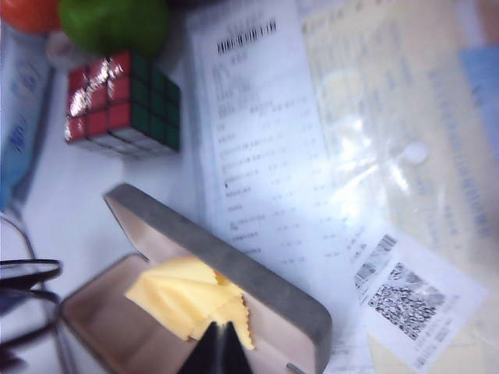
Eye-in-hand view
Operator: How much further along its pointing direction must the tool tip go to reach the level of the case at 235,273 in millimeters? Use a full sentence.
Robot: Along the gripper's pointing direction, the case at 235,273 lies ahead of the fingertips by 72 mm.
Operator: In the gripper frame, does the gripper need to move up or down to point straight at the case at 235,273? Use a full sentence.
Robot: For pointing at the case at 235,273, the required vertical shift in the gripper's own frame is down.
